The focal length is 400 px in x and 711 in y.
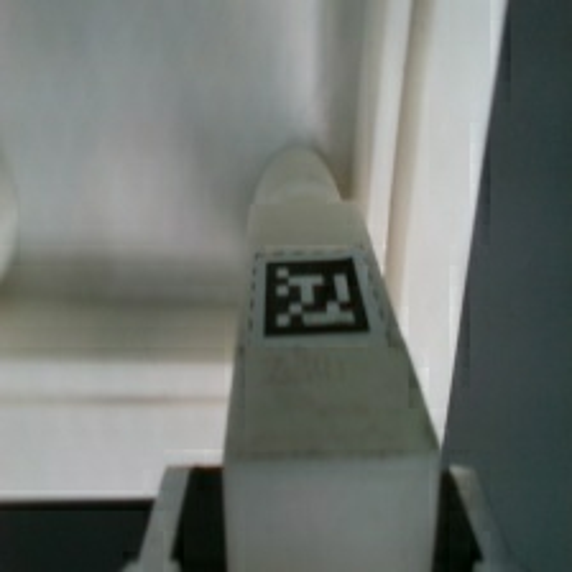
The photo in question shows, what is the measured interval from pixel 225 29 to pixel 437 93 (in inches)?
2.68

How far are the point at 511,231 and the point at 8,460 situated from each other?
18.7cm

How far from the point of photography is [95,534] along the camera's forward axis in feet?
0.565

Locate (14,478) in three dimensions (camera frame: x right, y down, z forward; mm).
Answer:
(-91, 37, 133)

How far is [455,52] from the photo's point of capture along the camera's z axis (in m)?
0.116

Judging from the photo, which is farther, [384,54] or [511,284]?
[511,284]

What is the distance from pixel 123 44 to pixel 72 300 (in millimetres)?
56

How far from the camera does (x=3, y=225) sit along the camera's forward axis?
134 mm

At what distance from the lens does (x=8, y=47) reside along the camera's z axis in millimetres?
129

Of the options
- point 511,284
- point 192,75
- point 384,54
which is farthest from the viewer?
point 511,284

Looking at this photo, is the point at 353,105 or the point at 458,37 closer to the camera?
the point at 458,37

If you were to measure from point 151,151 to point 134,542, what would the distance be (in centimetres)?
9.7

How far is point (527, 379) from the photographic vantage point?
0.575 feet

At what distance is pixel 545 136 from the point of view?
5.99 inches

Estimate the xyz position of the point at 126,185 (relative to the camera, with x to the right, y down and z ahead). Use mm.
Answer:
(-57, -19, 142)

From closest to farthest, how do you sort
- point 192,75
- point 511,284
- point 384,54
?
point 384,54 → point 192,75 → point 511,284

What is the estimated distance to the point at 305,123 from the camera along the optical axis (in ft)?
0.467

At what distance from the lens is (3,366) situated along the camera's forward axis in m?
0.131

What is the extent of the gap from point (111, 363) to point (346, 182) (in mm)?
88

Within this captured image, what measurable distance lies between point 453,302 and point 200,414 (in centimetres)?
8.6

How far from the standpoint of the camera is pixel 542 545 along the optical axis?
0.645 ft

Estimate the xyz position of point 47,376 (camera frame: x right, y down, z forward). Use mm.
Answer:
(-78, 17, 129)

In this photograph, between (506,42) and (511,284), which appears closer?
(506,42)
